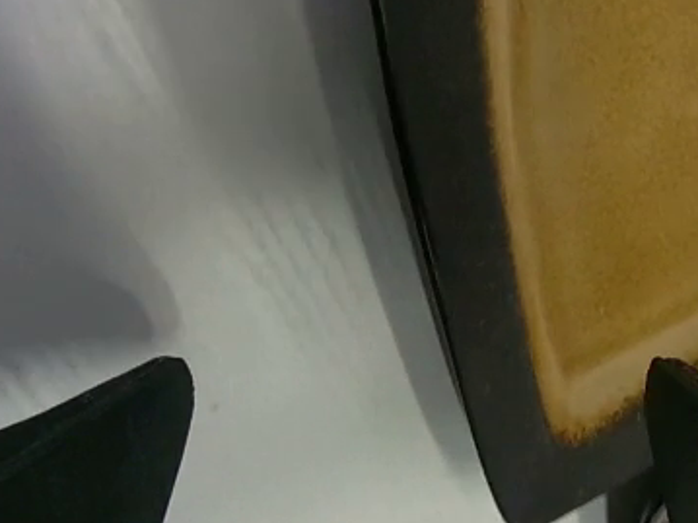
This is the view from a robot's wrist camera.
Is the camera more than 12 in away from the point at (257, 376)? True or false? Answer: false
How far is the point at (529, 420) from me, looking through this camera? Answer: The depth is 19.6 cm.
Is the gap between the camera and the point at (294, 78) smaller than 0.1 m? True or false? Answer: false
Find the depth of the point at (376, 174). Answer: Approximately 16.9 cm.
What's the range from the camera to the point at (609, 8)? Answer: 16.8 cm or so.
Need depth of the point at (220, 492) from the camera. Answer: 18.8 cm, roughly.
